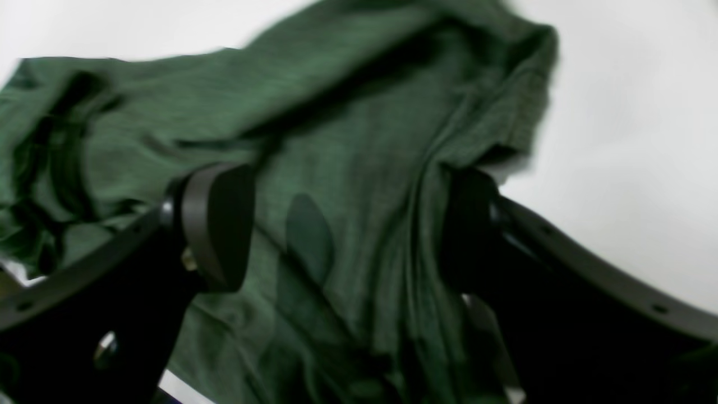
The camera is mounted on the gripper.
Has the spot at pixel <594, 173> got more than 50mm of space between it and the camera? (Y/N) Y
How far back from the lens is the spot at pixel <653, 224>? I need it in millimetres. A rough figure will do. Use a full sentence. The spot at pixel <653, 224> is at a depth of 99mm.
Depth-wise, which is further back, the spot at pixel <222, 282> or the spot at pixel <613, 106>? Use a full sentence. From the camera's viewpoint, the farther of the spot at pixel <222, 282> and the spot at pixel <613, 106> is the spot at pixel <613, 106>.
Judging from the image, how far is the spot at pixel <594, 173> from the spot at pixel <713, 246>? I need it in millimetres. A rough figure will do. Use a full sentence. Going straight from the spot at pixel <594, 173> to the spot at pixel <713, 246> covers 40mm.
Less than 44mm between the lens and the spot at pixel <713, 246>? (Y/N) N
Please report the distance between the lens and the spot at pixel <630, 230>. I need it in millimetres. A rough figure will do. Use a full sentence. The distance from the camera to the spot at pixel <630, 230> is 101mm.
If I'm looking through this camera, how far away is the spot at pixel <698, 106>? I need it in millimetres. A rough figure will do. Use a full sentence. Measured from the camera, the spot at pixel <698, 106> is 93mm away.
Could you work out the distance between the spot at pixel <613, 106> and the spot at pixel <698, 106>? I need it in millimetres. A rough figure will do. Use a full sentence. Going straight from the spot at pixel <613, 106> to the spot at pixel <698, 106> covers 22mm.
